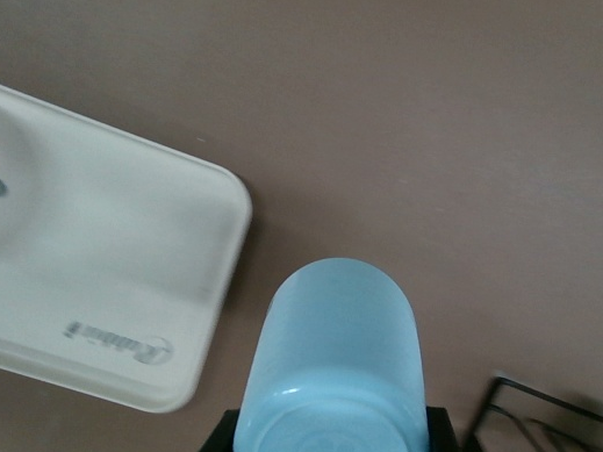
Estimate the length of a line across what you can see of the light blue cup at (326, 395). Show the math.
True size ≈ 5.3 cm
Edge pixels: (245, 395), (423, 395)
Size in the image = 423 − 245 = 178 px
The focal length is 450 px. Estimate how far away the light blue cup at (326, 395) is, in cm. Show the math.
Distance = focal length × true size ÷ size in the image = 450 × 5.3 ÷ 178 = 13.4 cm
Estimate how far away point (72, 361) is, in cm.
37.9
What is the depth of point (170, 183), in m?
0.36
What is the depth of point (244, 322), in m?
0.38
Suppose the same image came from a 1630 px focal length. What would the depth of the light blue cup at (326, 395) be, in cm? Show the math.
Distance = focal length × true size ÷ size in the image = 1630 × 5.3 ÷ 178 = 48.5 cm
